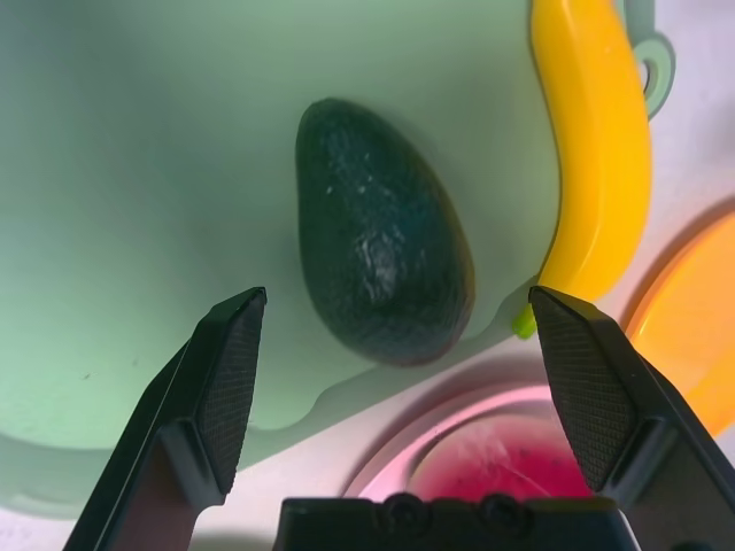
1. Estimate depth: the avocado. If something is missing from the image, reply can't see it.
14.3 centimeters
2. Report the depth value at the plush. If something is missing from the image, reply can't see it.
can't see it
